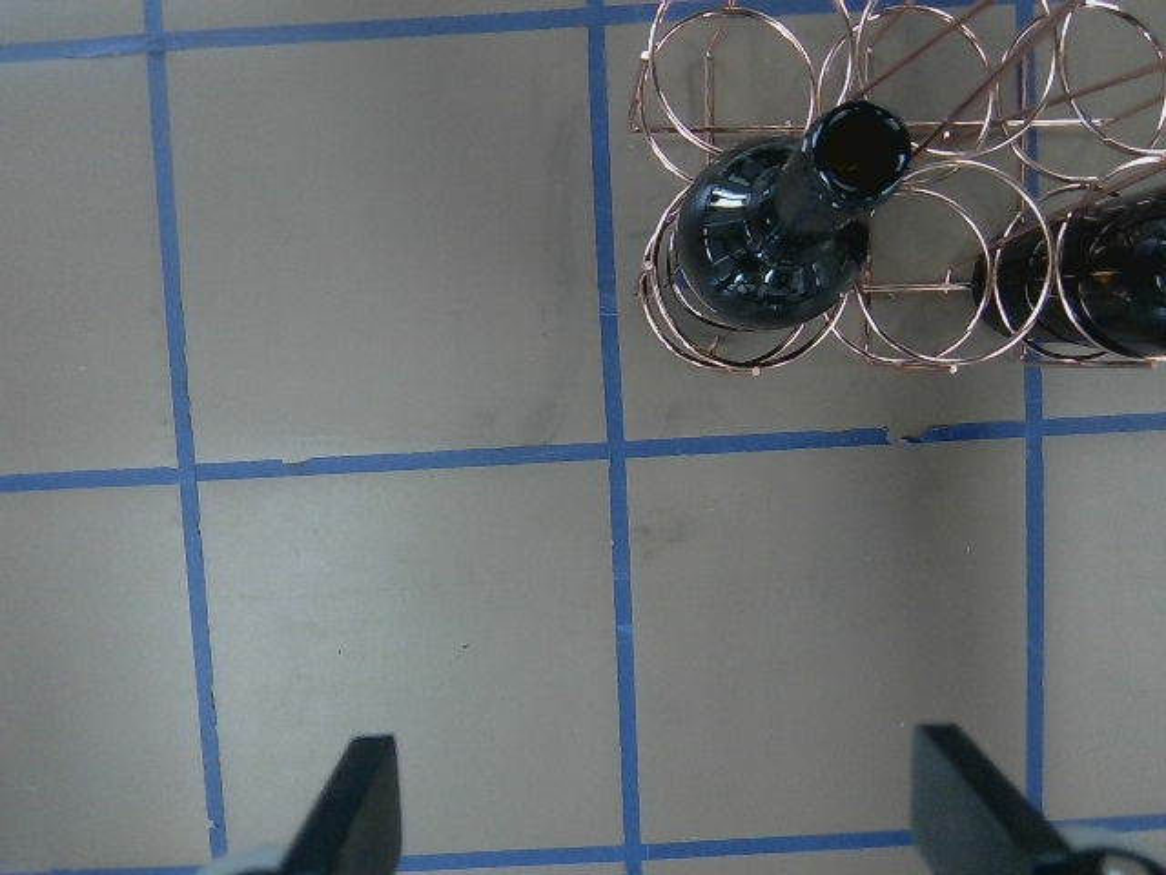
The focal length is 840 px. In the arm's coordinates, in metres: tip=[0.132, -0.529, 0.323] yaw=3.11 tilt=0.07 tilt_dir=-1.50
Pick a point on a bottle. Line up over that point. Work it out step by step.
Bottle: at (771, 223)
Going straight down, the gripper lands at: (615, 528)
Offset right in the picture ≈ 0.049 m
Offset up in the picture ≈ 0.126 m
Picture right, in the arm's axes = (cos(yaw), sin(yaw)) = (cos(3.11), sin(3.11)) = (-1.000, 0.032)
Picture up, in the arm's axes = (-sin(yaw), cos(yaw)) = (-0.032, -1.000)
Move = offset right × picture right + offset up × picture up = 0.049 × (-1.000, 0.032) + 0.126 × (-0.032, -1.000) = (-0.053, -0.124) m
Goal = tip + move = (0.132, -0.529) + (-0.053, -0.124) = (0.079, -0.653) m
Length of the move = √((-0.053)² + (-0.124)²) = 0.135 m
Lined up already (within 0.02 m)? 0.135 ≥ 0.02, so no
